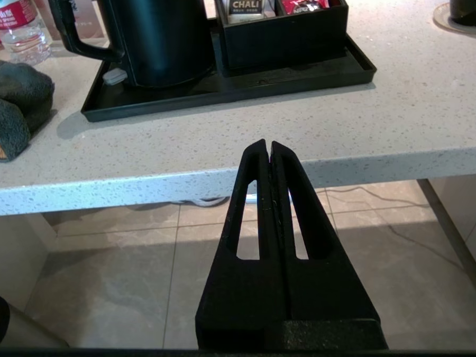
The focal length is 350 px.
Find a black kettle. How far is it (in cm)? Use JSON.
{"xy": [150, 6], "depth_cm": 40.1}
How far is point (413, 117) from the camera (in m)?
0.375
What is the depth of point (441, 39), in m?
0.494
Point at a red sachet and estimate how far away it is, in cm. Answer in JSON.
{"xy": [305, 1], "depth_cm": 49.9}
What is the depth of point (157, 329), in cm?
114.0
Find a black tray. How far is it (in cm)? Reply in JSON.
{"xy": [119, 101], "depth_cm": 45.1}
